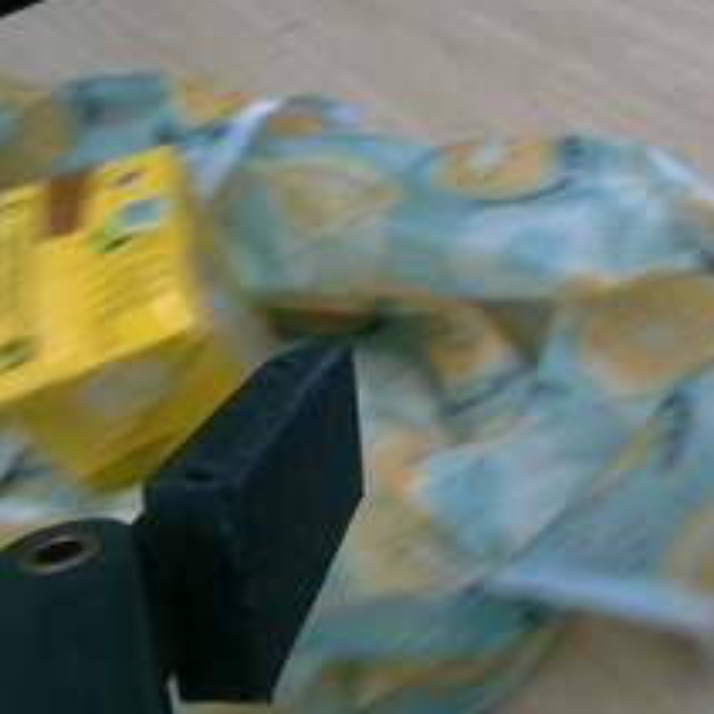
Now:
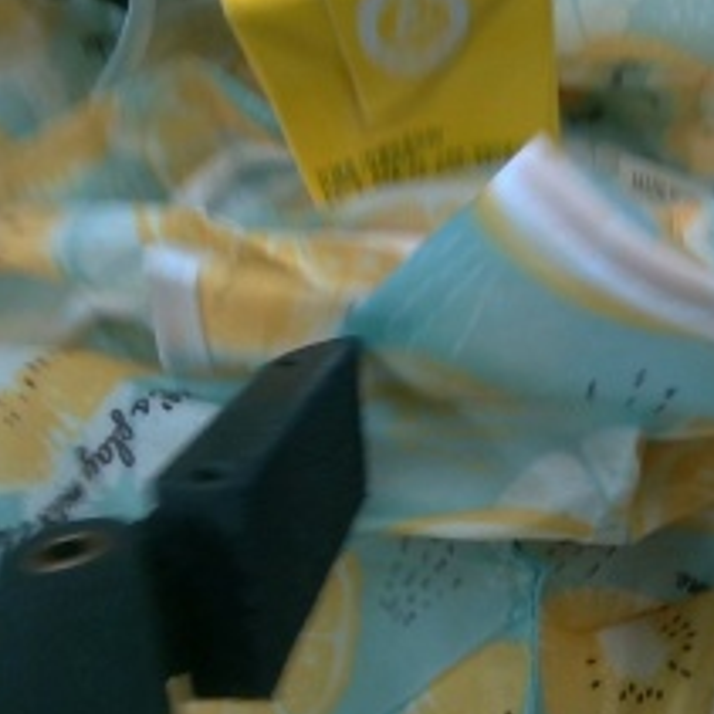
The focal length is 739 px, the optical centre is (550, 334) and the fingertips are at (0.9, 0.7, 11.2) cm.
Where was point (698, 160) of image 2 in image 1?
[443, 371]
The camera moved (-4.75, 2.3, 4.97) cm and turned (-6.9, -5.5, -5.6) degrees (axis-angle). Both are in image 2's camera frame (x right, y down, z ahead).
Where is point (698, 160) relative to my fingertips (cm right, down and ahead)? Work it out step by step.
Same point in image 1: (443, 371)
Lens distortion: small
With the camera's turn undone = (443, 371) rotated by (6.9, 5.5, 5.6) degrees = (516, 275)
Parallax in x = 516 - 698 = -182 px
Pixels from centre = 516 - 550 = -34 px
Depth = (focal length · move right - pixels from centre · move ahead) / parallax = (739 · (-4.75) - (-34) · 4.97) / (-182) = (-3510.25 - (-168.98)) / (-182) = -3341.27 / (-182) = 18.4 cm
Right of the camera = (x - centre x) · depth / focal length = (698 - 550) · 18.4 / 739 = 3.7 cm
Down from the camera = (y - centre y) · depth / focal length = (160 - 334) · 18.4 / 739 = -4.3 cm
From the fingertips = (right, down, depth) - fingertips = (3.7, -4.3, 18.4) - (0.9, 0.7, 11.2) = (2.8, -5.0, 7.2) cm
Between the fingers? no
